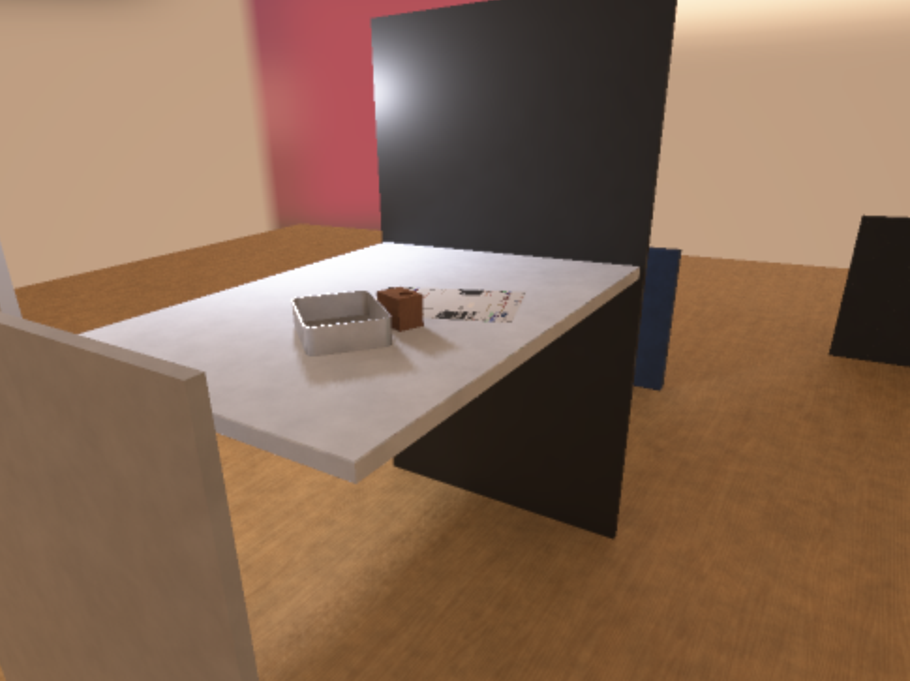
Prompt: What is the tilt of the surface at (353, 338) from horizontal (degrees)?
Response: 90

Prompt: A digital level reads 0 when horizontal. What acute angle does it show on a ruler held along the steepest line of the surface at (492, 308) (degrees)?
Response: 0

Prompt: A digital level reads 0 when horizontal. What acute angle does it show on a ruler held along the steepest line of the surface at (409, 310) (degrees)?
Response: 90

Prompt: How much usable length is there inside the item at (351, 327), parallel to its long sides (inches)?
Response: 7.3

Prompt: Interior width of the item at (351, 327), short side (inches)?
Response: 5.5

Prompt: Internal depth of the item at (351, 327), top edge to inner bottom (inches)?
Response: 1.9

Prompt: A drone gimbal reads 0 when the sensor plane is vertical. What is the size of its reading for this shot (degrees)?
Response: 19

